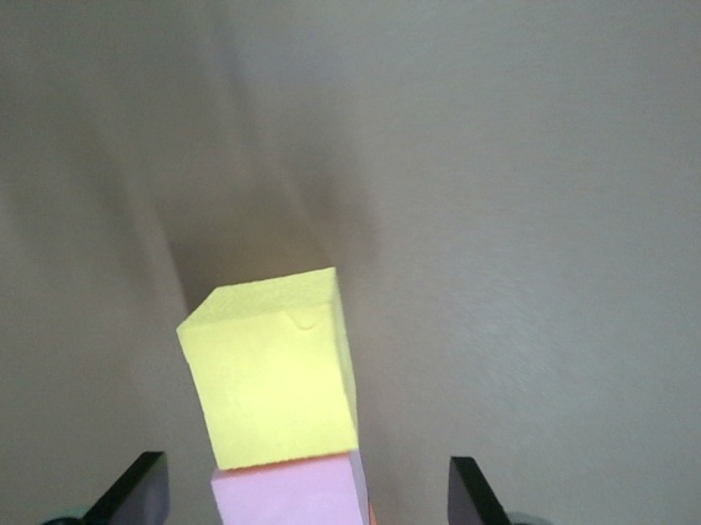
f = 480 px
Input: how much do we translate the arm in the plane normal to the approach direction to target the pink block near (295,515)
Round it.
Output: left by 0.01 m and down by 0.03 m
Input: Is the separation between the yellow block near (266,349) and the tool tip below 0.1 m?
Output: yes
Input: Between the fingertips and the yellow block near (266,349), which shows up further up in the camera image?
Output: the yellow block near (266,349)
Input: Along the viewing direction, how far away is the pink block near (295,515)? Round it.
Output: 0.19 m
